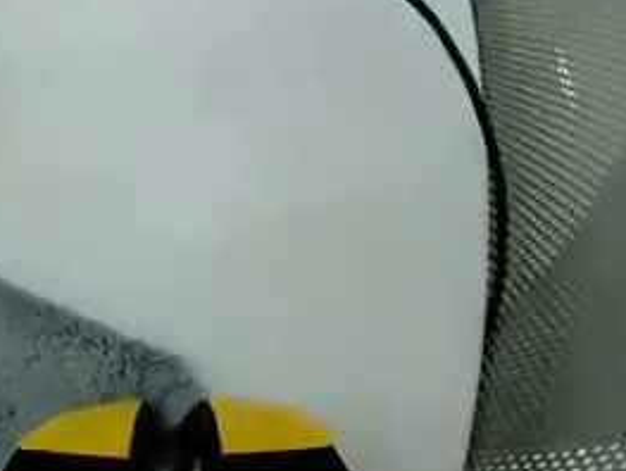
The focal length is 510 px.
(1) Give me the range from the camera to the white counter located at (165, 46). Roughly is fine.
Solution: 19 centimetres
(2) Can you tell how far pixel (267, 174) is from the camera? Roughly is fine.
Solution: 17 centimetres
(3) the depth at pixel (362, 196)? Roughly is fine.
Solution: 17 centimetres
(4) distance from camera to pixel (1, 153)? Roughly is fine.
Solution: 16 centimetres
